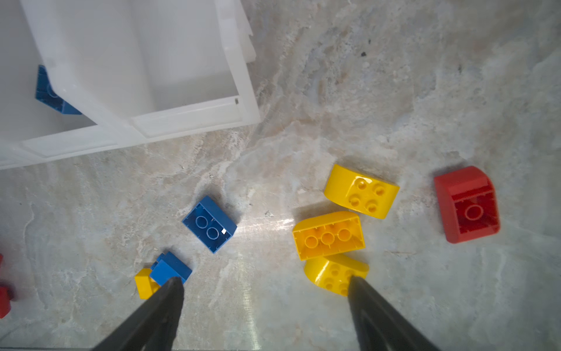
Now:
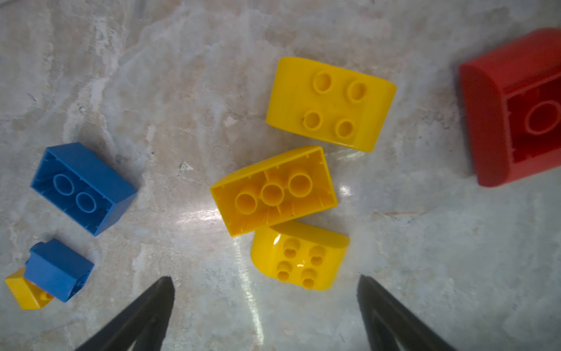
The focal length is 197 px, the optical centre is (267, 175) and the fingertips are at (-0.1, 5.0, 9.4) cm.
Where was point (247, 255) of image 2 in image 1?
[301, 272]
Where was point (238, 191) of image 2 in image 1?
[308, 235]
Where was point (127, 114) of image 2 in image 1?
[239, 181]
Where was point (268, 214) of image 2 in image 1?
[323, 249]
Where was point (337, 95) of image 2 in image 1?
[368, 191]
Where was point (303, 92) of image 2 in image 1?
[350, 188]
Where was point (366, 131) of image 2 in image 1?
[382, 210]
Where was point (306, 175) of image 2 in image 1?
[348, 229]
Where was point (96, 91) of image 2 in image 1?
[223, 167]
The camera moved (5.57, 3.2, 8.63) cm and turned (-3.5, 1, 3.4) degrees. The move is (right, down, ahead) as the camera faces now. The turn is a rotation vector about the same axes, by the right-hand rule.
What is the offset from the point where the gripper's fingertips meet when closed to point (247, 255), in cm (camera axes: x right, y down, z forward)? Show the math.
Same point in image 1: (301, 272)
Lens distortion: small
Without the rotation = (301, 272) rotated by (3.5, -1, -3.4) degrees = (302, 255)
Disparity in x = 302 - 247 = 55 px
Pixels from centre = 302 - 267 = 35 px
Depth = (focal length × move right - pixels from centre × move ahead) / disparity = (197 × 5.57 - 35 × 8.63) / 55 = (1097.29 - 302.05) / 55 = 795.24 / 55 = 14.5 cm
Right of the camera ≈ -1.4 cm
Down from the camera ≈ 5.5 cm
From the fingertips = (right, down, depth) - fingertips = (-1.4, 5.5, 14.5) - (-0.1, 5.0, 9.4) = (-1.3, 0.5, 5.1) cm
Between the fingers? no
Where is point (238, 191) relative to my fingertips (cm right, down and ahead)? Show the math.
Same point in image 1: (308, 235)
Lens distortion: small
Without the rotation = (308, 235) rotated by (3.5, -1, -3.4) degrees = (307, 220)
Disparity in x = 307 - 238 = 69 px
Pixels from centre = 307 - 267 = 40 px
Depth = (focal length × move right - pixels from centre × move ahead) / disparity = (197 × 5.57 - 40 × 8.63) / 69 = (1097.29 - 345.2) / 69 = 752.09 / 69 = 10.9 cm
Right of the camera = (x - centre x) × depth / focal length = (238 - 267) × 10.9 / 197 = -1.6 cm
Down from the camera = (y - centre y) × depth / focal length = (191 - 175) × 10.9 / 197 = 0.9 cm
From the fingertips = (right, down, depth) - fingertips = (-1.6, 0.9, 10.9) - (-0.1, 5.0, 9.4) = (-1.5, -4.1, 1.5) cm
Between the fingers? no
